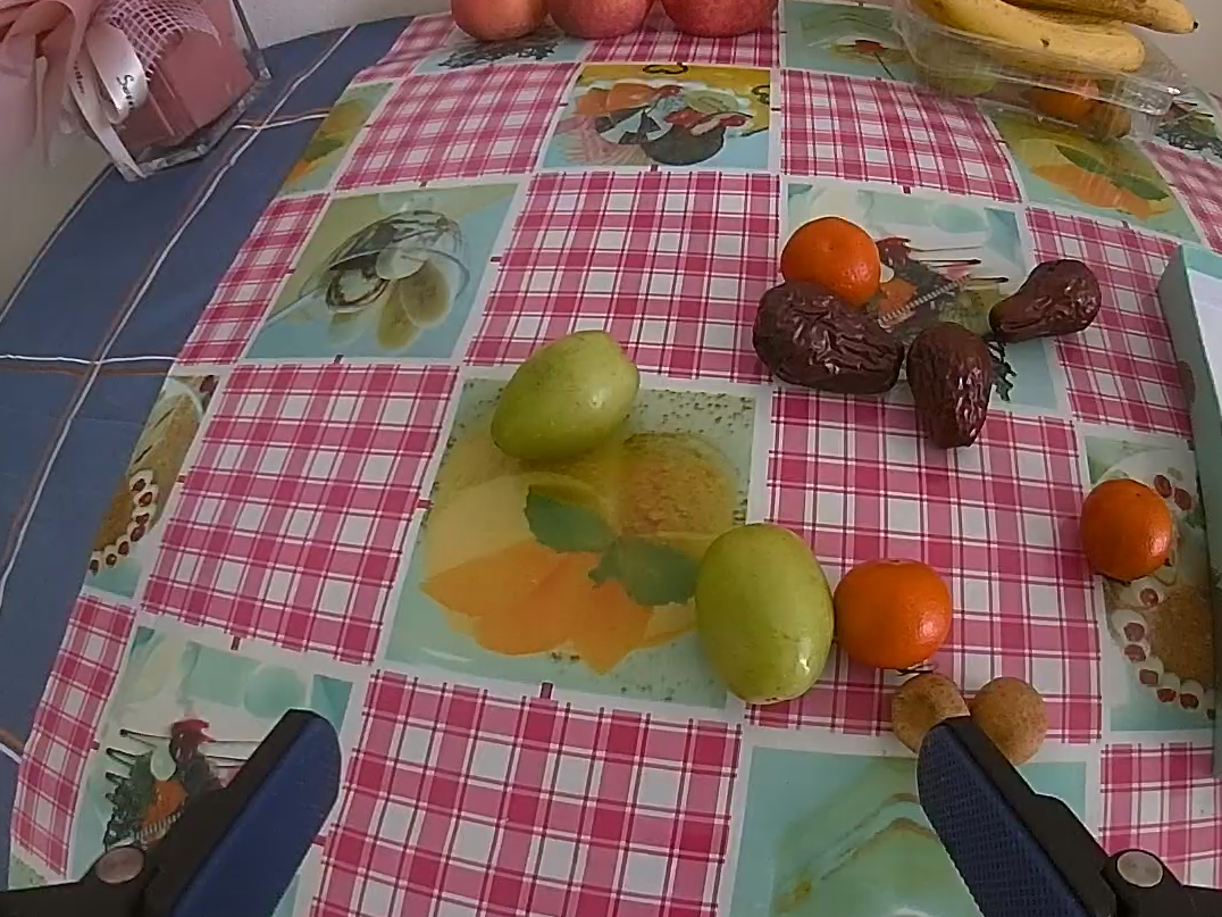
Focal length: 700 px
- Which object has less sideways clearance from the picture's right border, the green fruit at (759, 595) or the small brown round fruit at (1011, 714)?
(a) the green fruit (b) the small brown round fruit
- (b) the small brown round fruit
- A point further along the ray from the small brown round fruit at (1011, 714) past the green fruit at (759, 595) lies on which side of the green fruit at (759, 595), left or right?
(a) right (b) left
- (b) left
